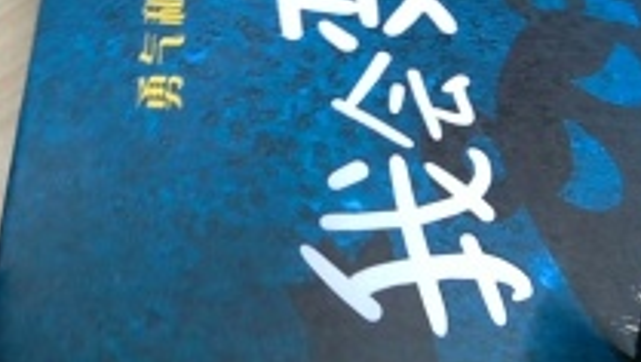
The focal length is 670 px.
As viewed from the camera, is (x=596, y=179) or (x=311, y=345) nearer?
(x=311, y=345)

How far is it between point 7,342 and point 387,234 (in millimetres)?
52

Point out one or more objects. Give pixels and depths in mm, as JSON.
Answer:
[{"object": "blue cover", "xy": [249, 207], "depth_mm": 93}]

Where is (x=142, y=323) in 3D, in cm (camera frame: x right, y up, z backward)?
(-2.2, -1.8, -8.1)

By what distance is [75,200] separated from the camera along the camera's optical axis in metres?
0.09

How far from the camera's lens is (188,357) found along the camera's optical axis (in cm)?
8.0

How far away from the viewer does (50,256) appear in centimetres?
8.4

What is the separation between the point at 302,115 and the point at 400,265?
28mm

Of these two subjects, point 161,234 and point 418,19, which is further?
point 418,19

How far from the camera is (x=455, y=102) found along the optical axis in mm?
110

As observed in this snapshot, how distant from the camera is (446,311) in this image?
90mm

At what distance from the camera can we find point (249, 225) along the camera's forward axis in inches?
3.59

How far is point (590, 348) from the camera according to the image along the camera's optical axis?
0.09m

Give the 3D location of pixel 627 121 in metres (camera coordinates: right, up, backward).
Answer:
(0.051, 0.010, -0.117)

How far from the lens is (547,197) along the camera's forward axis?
104mm

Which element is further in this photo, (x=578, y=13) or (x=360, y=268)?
(x=578, y=13)
